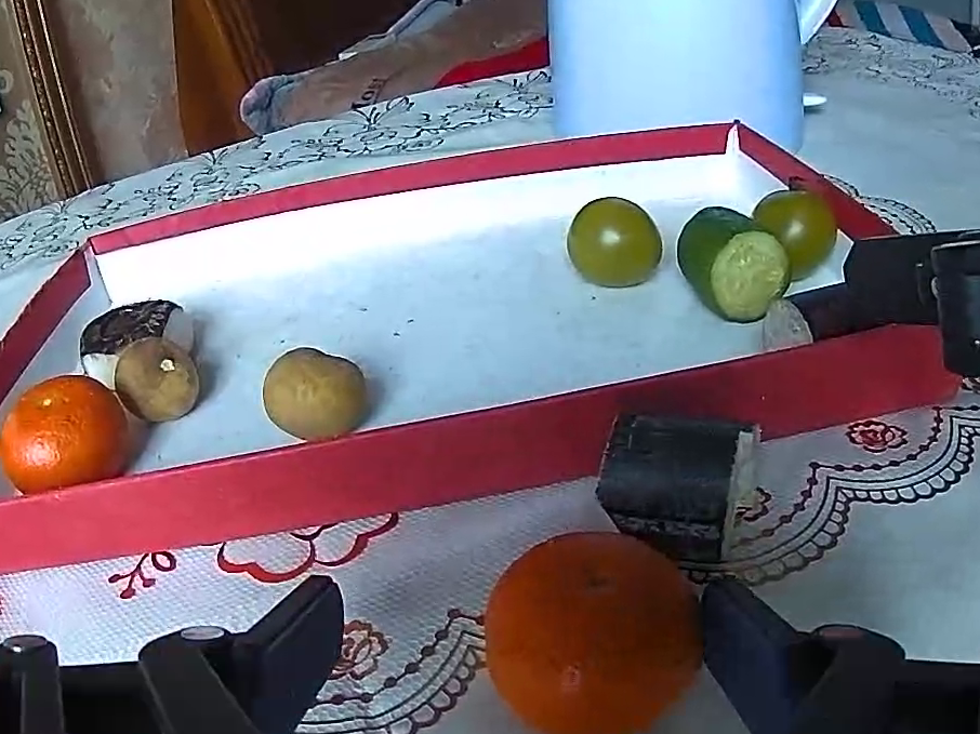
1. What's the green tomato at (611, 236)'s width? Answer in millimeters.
35 mm wide.
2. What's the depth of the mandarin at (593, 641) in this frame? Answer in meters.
That's 0.128 m.
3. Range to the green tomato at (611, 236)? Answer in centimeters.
It's 28.7 cm away.
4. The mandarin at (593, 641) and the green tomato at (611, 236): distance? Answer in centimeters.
It comes to 18.8 cm.
